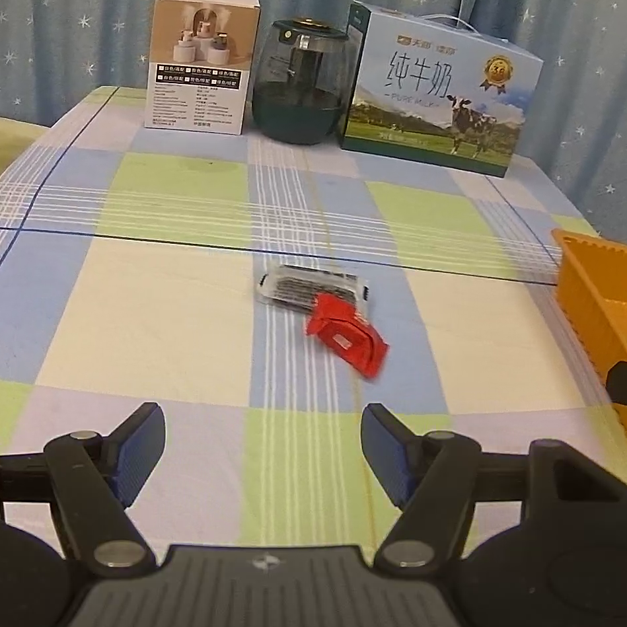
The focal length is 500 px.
What's the red snack packet at pixel (334, 323)'s width? Answer: 3.4 cm
The red snack packet at pixel (334, 323): how long? Answer: 6.6 cm
How far from the camera would you say the blue milk carton box at pixel (437, 93) is? Answer: 61.5 cm
Between the small white box at pixel (202, 45) and the red snack packet at pixel (334, 323), which is nearer the lens? Answer: The red snack packet
